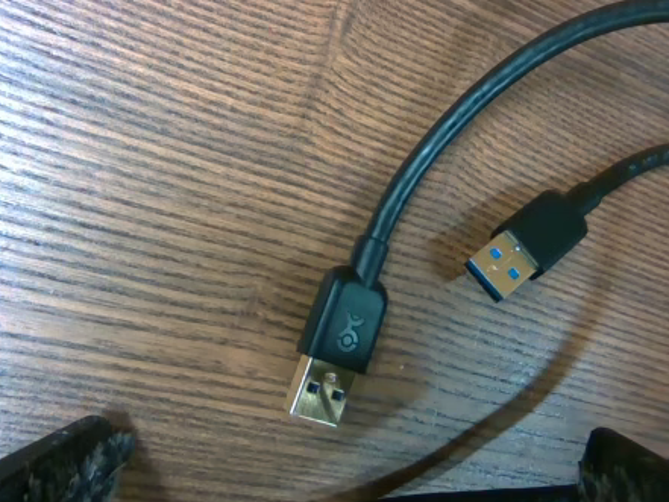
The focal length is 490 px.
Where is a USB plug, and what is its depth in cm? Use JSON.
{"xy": [543, 229], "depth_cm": 11.4}
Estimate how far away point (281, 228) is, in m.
0.106
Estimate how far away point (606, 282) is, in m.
0.134
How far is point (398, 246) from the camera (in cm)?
11.5
